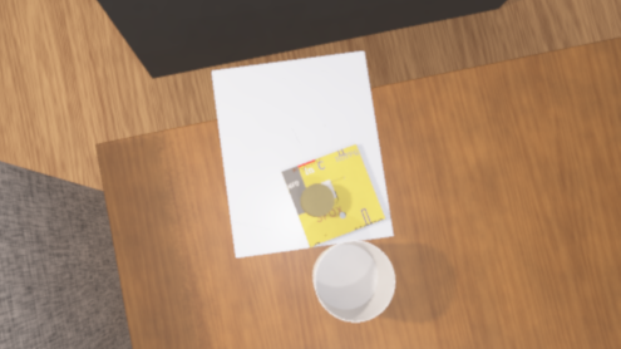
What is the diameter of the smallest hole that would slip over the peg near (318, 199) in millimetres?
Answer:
50mm
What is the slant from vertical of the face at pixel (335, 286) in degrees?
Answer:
90 degrees
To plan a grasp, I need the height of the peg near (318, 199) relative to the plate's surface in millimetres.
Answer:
26mm
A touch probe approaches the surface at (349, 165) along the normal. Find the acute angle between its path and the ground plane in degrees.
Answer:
90 degrees
